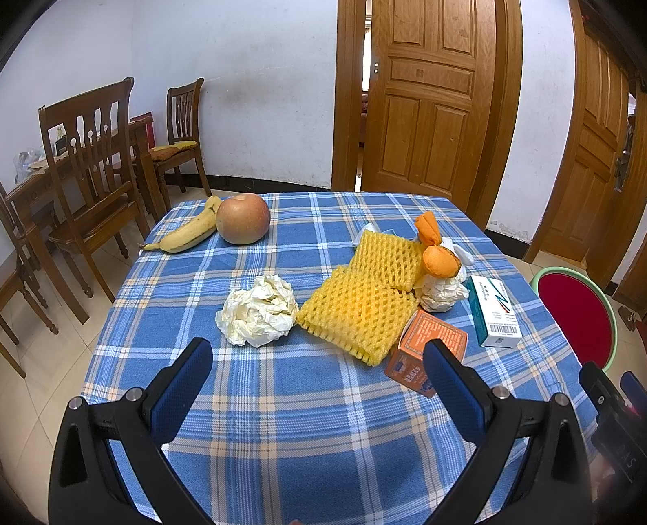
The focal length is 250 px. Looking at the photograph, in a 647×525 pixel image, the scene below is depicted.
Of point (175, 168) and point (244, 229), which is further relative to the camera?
point (175, 168)

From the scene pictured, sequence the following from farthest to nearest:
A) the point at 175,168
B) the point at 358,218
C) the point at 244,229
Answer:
the point at 175,168 → the point at 358,218 → the point at 244,229

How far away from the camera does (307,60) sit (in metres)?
1.043

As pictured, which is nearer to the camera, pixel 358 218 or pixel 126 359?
pixel 126 359

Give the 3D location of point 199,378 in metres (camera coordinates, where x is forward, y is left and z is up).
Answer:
(0.088, 0.052, -0.048)

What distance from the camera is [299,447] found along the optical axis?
0.140 metres

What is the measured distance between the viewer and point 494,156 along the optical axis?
3.299ft

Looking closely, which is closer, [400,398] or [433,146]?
[400,398]

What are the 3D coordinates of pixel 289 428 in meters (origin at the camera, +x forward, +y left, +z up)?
(0.151, 0.024, -0.120)

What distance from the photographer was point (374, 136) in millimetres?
1530

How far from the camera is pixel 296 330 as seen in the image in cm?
22.1

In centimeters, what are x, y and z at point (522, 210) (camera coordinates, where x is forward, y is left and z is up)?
(109.3, -116.0, 30.8)

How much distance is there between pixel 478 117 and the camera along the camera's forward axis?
1.073 metres

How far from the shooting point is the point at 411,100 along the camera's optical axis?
125.2 cm

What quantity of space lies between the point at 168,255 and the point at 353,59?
1.300 meters

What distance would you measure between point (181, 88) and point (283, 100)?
2.782 feet

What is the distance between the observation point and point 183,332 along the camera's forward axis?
0.684 ft

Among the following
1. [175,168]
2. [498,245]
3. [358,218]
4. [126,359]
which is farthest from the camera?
[175,168]

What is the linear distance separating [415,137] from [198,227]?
1.521 m

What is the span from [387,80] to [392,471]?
5.758 ft

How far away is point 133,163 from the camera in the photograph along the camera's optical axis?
1.058 m

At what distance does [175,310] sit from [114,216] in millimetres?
850

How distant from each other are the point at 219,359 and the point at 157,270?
167 mm
